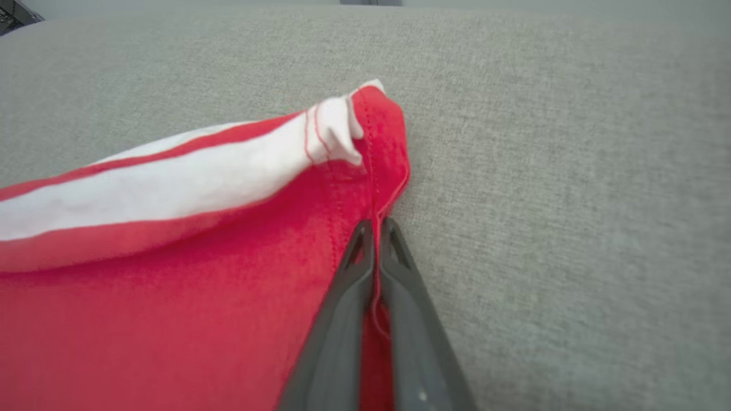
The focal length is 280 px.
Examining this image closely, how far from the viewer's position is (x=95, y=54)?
218mm

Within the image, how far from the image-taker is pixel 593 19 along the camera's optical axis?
0.14 m

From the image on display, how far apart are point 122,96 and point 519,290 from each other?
0.24 m

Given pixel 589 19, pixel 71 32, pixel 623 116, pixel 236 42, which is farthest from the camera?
pixel 71 32

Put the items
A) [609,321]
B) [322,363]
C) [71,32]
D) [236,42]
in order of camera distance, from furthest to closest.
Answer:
[71,32] → [236,42] → [609,321] → [322,363]

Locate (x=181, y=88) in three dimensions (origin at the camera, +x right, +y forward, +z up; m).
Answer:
(-0.112, 0.168, 0.071)

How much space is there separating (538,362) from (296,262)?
80 mm

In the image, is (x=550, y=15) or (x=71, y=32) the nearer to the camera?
(x=550, y=15)

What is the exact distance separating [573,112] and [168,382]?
178 millimetres

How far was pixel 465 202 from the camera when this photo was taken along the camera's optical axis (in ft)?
0.34

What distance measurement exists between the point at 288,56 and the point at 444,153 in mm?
115

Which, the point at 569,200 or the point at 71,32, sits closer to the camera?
the point at 569,200

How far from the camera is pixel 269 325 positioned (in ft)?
0.30

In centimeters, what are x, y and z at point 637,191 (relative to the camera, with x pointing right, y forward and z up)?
(9.4, 9.4, 0.5)

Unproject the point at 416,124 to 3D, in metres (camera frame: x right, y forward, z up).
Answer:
(0.023, 0.124, 0.035)

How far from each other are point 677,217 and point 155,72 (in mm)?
277

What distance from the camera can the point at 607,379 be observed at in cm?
7.4

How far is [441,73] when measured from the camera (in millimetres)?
136

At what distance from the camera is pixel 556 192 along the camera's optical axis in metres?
0.10

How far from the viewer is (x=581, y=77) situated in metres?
0.12

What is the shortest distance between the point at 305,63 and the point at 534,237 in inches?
5.70

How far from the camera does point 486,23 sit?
15.2 cm

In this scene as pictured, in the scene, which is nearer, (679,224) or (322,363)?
(322,363)
